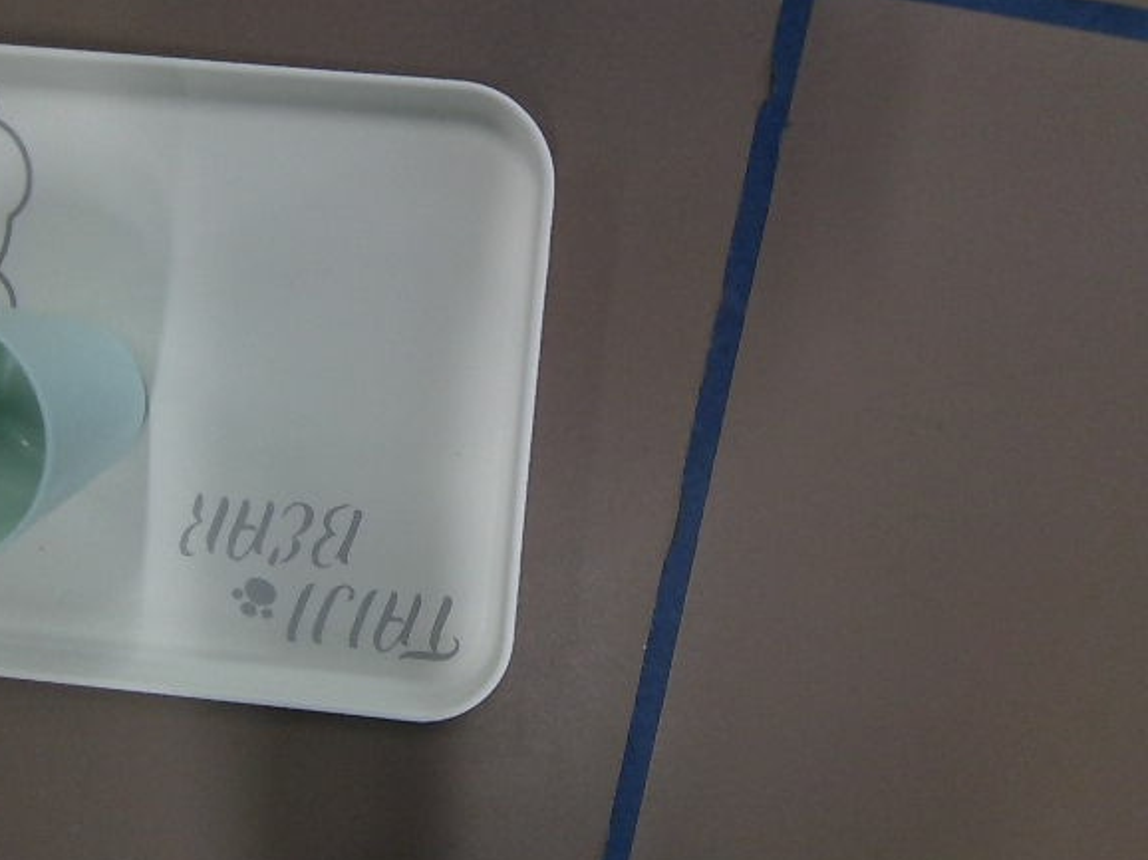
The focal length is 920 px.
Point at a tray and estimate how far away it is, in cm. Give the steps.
Location: (310, 247)
Opposite edges: (170, 691), (219, 63)
Span in pixels = √((219 − 170)² + (691 − 63)²) = 630 px
Physical span ≈ 22.2 cm
Depth = focal length × physical span ÷ span in pixels = 920 × 22.2 ÷ 630 = 32.4 cm
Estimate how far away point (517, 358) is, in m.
0.319
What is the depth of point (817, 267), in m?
0.313
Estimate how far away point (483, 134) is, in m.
0.309
